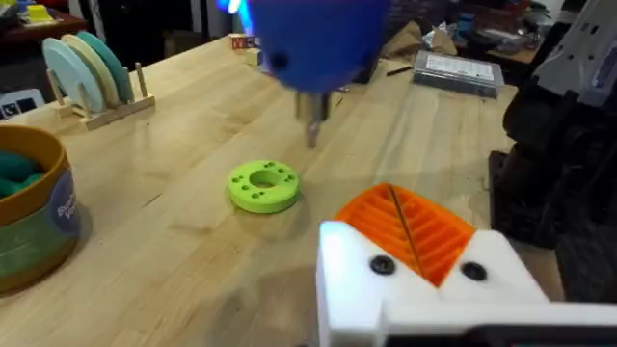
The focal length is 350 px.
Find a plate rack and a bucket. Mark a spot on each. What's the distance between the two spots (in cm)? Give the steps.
Plate rack: pixel (94, 121), depth ≈ 53.1 cm
Bucket: pixel (28, 222), depth ≈ 27.9 cm
Gap in the image plane ≈ 15.5 cm
Depth gap = 53.1 − 27.9 = 25.2 cm
Distance = √(gap in the image plane² + depth gap²) = √(15.5² + 25.2²) = 29.6 cm
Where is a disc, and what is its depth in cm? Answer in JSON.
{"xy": [262, 185], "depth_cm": 44.8}
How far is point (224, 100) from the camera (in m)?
0.65
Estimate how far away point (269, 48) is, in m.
0.10
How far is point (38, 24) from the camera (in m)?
1.26
